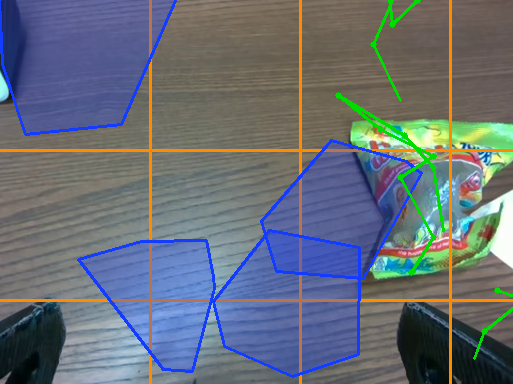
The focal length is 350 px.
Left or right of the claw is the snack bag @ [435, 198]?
Right.
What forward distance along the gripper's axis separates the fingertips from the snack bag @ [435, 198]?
17 cm.
